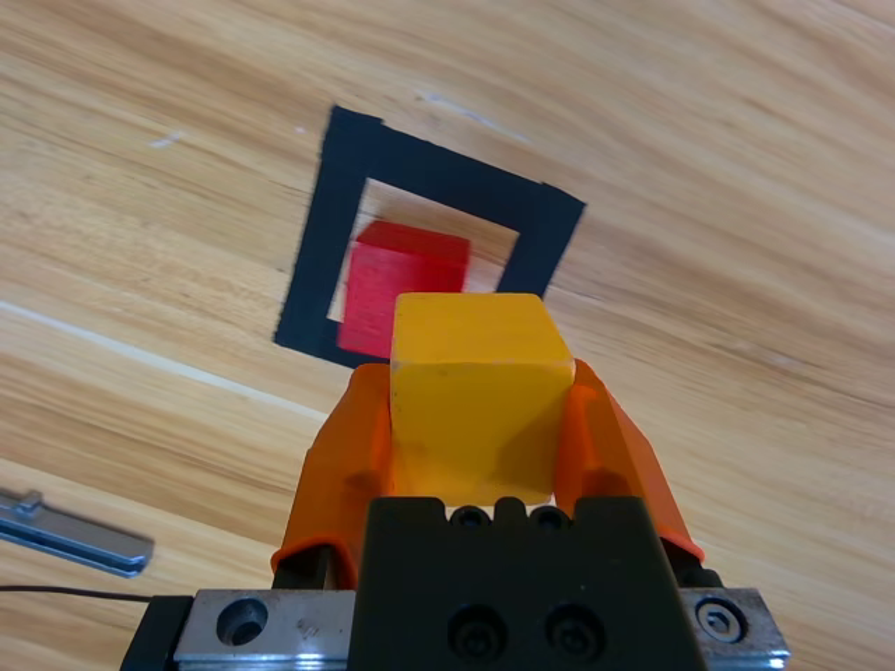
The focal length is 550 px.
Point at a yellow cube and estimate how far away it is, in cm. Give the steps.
Location: (483, 364)
Opposite edges: (390, 399), (564, 399)
Size in pixels = 564 - 390 = 174 px
Actual size ≈ 3.8 cm
Depth = focal length × actual size / size in pixels = 550 × 3.8 / 174 = 12.0 cm
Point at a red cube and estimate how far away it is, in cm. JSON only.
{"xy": [399, 259], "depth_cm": 18.3}
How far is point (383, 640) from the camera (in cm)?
6.3
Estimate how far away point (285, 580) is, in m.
0.086
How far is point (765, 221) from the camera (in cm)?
20.8
